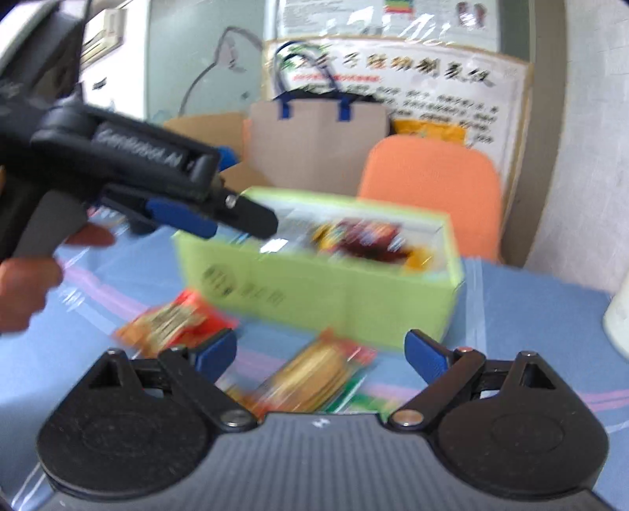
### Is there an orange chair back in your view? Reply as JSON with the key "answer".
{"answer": "yes"}

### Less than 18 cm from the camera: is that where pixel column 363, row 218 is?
No

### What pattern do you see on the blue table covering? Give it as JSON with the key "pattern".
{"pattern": "stripes"}

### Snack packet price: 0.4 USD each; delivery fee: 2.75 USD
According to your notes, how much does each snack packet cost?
0.4 USD

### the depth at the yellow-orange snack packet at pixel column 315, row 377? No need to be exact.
21 cm.

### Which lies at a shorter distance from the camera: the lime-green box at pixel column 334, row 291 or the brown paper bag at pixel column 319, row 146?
The closer one is the lime-green box.

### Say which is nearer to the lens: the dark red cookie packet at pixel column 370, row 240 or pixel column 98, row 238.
It's pixel column 98, row 238.

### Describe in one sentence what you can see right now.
A green box and some colourful snack packets sit on a blue cloth-covered table, with a black gripper in the foreground and an orange chair, a bag and notice boards behind.

